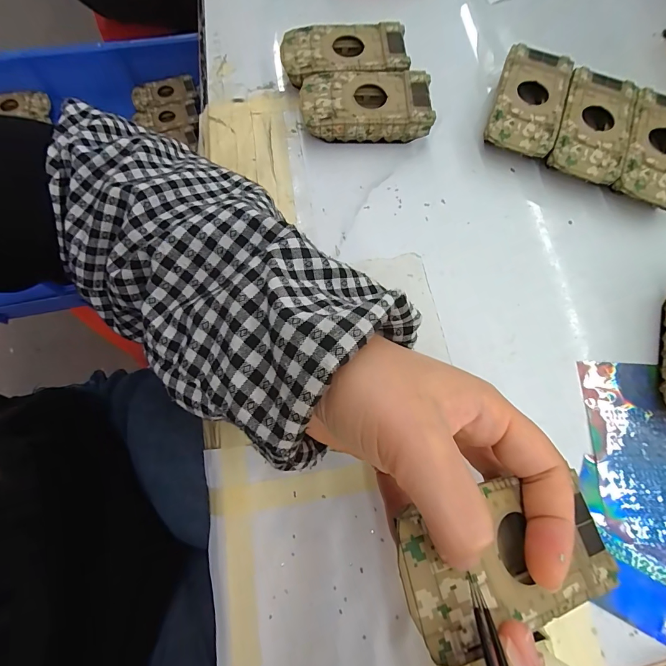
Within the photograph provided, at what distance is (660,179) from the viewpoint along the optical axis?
0.251 meters

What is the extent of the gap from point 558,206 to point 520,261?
0.189 ft

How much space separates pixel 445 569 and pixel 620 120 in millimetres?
330

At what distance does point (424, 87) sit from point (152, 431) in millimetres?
364

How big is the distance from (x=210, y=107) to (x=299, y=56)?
0.079 m

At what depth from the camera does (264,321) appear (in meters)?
0.140

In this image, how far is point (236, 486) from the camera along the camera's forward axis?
0.204 meters

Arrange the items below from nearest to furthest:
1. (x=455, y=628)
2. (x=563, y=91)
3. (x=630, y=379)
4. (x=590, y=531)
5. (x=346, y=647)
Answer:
(x=455, y=628)
(x=590, y=531)
(x=346, y=647)
(x=630, y=379)
(x=563, y=91)

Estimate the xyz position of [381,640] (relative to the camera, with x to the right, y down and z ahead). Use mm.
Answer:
(25, 161, 185)

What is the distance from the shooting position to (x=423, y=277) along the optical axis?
0.248 metres

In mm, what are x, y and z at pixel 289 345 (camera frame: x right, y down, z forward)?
(-16, 5, 126)

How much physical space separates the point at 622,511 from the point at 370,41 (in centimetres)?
37.0

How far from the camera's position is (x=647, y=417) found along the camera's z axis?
225mm

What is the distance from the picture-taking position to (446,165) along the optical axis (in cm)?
27.7

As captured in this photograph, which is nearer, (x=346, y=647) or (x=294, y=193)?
(x=346, y=647)

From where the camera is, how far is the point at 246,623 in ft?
0.609

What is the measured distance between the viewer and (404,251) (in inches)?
9.96

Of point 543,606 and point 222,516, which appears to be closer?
point 543,606

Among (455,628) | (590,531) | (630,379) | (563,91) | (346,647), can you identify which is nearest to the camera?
(455,628)

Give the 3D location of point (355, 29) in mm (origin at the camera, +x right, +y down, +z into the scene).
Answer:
(18, -241, 280)

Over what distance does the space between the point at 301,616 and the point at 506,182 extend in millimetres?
319

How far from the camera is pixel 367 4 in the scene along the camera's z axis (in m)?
0.355
